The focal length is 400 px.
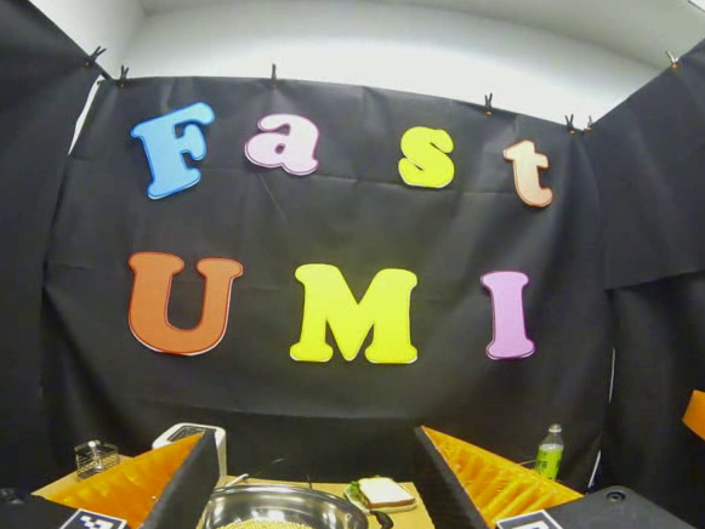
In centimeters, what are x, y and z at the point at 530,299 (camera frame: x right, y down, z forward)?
(55.9, 12.1, 111.9)

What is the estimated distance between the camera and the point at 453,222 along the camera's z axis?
118.6 cm

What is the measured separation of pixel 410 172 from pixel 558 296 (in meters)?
0.669

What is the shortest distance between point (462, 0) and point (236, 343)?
9.418 feet

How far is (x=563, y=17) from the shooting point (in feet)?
6.491

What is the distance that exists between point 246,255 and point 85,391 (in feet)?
2.098

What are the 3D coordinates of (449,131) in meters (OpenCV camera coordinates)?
(0.355, -0.540, 1.292)

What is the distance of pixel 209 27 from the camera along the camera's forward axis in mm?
1926

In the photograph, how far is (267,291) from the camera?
1036 mm

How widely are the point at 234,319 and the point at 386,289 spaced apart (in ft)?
1.420

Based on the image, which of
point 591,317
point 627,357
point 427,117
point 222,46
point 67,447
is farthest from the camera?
point 222,46

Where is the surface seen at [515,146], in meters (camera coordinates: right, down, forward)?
(0.602, -0.489, 1.276)

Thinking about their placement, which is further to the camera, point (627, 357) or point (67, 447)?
point (627, 357)

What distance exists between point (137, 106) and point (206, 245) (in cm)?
65.4

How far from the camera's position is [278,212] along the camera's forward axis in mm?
1112

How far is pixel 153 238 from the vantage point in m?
0.987

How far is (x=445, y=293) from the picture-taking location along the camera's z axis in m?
1.112

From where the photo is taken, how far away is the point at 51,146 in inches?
33.11

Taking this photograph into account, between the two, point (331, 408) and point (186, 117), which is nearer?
point (331, 408)

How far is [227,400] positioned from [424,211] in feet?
2.785

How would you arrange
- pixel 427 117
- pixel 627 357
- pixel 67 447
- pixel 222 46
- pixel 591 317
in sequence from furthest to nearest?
pixel 222 46 → pixel 427 117 → pixel 591 317 → pixel 627 357 → pixel 67 447

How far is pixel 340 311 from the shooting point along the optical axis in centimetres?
106.1

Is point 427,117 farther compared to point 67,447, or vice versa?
point 427,117
